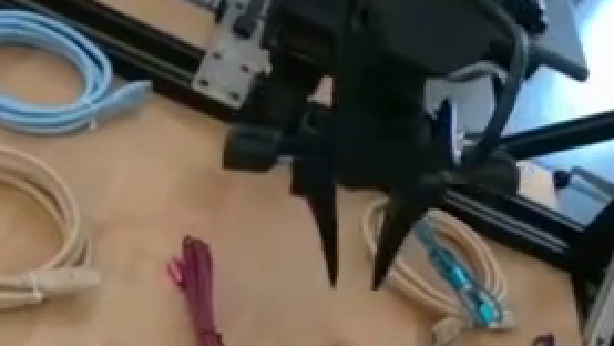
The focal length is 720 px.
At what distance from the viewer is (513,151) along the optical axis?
70.2 centimetres

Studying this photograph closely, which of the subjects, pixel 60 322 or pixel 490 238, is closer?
pixel 60 322

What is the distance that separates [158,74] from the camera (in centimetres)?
70.3

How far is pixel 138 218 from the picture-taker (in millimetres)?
576

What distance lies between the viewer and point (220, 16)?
0.83 metres

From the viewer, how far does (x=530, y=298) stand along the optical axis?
71.2 cm

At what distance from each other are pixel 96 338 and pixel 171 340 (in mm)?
53

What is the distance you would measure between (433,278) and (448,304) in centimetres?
3.9

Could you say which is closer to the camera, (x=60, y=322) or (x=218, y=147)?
(x=60, y=322)

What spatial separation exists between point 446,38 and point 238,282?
290 mm

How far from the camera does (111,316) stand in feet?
1.63

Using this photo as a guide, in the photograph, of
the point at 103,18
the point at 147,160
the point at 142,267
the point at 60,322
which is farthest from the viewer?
the point at 103,18

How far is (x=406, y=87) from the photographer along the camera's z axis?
418 millimetres

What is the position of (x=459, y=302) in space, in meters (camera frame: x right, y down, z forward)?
(0.137, 0.116, 0.633)

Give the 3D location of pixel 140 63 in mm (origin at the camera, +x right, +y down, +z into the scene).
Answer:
(-159, -103, 707)

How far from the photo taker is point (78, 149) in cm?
60.7

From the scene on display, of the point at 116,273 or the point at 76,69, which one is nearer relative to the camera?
the point at 116,273

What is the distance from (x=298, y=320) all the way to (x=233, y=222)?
106mm

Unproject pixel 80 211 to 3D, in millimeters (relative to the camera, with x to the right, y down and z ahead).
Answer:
(-175, 31, 558)

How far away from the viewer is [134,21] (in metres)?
0.75

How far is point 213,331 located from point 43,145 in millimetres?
218

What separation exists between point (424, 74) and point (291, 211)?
1.056ft

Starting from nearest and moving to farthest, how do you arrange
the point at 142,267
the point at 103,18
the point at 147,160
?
the point at 142,267, the point at 147,160, the point at 103,18
